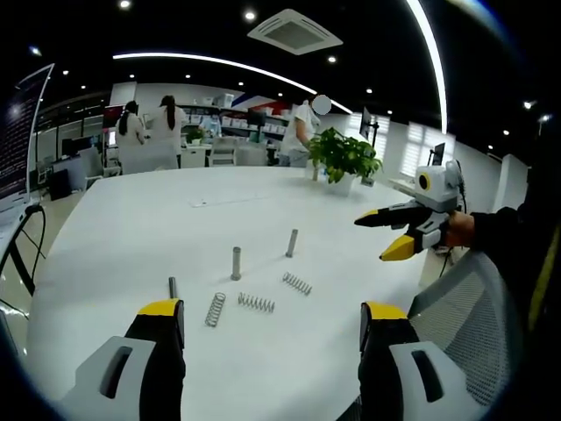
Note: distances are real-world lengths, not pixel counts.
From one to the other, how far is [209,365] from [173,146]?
1.431 meters

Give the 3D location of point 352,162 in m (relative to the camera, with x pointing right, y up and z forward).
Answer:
(0.358, 0.259, 0.784)

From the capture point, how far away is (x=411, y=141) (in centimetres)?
380.4

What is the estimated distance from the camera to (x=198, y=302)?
22.6 cm

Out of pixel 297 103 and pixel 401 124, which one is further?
pixel 297 103

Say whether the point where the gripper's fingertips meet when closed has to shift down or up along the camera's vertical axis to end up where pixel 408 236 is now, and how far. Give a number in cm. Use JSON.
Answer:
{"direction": "up", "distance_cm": 3.4}

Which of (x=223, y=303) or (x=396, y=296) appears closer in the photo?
(x=223, y=303)

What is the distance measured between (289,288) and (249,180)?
2.329 ft

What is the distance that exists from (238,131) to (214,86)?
1.702 m

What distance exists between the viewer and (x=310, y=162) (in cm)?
106.1

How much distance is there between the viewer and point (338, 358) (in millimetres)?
171

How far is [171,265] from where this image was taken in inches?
11.03

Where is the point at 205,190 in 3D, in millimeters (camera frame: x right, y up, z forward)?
(-270, 106, 671)

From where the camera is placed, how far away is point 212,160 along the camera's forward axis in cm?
279.6

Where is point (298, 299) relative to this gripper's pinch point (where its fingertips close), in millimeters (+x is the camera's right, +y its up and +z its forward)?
(31, -66, 148)

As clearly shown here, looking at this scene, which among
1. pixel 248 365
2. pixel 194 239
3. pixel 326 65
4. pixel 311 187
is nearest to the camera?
pixel 248 365

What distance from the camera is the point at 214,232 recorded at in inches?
15.90

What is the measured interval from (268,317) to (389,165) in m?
5.582

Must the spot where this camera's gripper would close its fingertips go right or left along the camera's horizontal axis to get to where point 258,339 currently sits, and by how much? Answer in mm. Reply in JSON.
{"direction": "left", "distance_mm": 25}

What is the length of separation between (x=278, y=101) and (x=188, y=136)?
4011 mm

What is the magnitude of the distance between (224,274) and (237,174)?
77.3cm

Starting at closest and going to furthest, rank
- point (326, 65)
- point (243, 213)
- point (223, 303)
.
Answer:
point (223, 303), point (243, 213), point (326, 65)

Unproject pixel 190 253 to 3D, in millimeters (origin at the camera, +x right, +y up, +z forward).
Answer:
(-161, -67, 320)

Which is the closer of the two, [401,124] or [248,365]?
[248,365]

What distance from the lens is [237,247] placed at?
0.267 metres

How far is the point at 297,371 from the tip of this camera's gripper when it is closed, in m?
0.121

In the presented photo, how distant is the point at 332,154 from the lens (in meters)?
0.808
